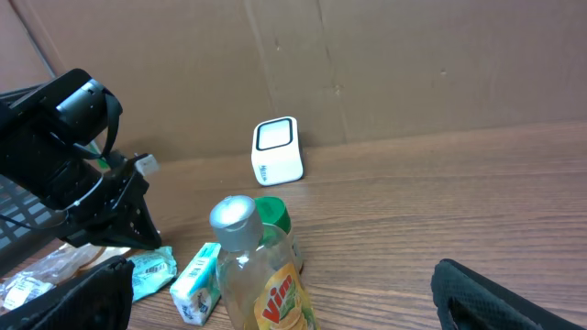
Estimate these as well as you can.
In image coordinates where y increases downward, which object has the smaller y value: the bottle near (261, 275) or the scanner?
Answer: The scanner.
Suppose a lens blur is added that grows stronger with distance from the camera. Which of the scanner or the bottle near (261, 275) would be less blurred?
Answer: The bottle.
